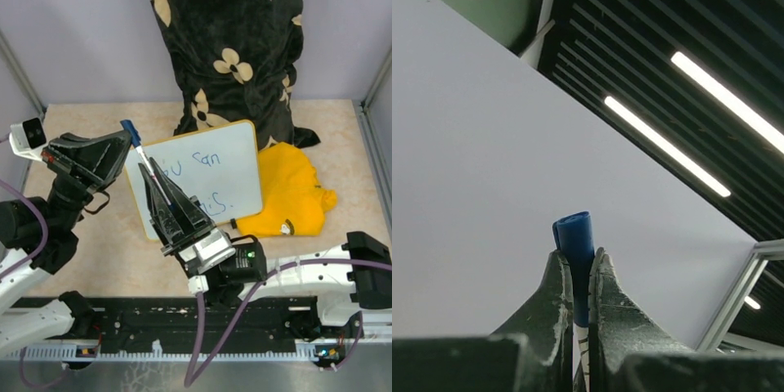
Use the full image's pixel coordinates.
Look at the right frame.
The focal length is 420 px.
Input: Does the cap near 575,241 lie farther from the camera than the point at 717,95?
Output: No.
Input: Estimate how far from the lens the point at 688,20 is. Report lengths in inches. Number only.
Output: 82.7
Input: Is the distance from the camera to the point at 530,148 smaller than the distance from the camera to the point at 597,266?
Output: No.
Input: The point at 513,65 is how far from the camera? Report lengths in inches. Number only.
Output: 35.0
